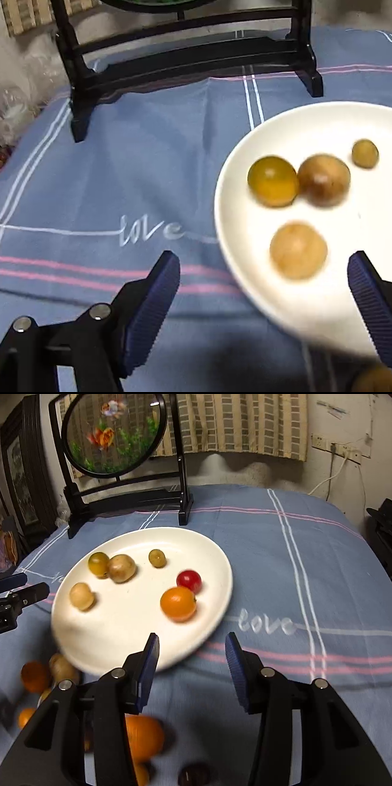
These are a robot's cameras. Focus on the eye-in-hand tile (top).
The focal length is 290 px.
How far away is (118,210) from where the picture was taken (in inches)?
10.63

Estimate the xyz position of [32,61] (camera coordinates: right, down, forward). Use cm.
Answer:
(-74.4, -54.5, 102.5)

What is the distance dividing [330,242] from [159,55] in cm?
34.0

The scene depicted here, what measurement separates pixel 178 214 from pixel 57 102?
0.359m

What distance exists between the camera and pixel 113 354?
2.75 inches

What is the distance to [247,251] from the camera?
201 mm

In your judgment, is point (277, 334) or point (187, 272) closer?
point (277, 334)

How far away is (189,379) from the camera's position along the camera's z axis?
0.538 feet

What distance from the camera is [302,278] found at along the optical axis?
0.597 feet

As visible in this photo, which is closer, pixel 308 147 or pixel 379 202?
pixel 379 202

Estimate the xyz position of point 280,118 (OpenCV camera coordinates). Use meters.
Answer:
(0.081, -0.076, 0.269)

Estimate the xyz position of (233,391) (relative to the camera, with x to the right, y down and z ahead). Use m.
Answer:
(0.016, 0.124, 0.153)

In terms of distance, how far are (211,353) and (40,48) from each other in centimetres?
128.5

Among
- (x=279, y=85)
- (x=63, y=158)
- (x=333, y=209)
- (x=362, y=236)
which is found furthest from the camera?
(x=279, y=85)

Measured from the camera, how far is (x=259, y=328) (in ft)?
0.562

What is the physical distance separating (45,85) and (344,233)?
128.4 cm

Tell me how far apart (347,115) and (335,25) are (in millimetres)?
873

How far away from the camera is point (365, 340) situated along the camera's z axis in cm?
13.9

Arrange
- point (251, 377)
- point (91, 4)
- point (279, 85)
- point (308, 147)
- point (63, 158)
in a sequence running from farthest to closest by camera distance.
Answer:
point (91, 4), point (279, 85), point (63, 158), point (308, 147), point (251, 377)

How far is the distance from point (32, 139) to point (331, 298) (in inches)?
17.16

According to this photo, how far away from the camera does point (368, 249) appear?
19.0 centimetres

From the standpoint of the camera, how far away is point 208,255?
0.219 meters

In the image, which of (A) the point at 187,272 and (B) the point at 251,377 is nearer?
(B) the point at 251,377
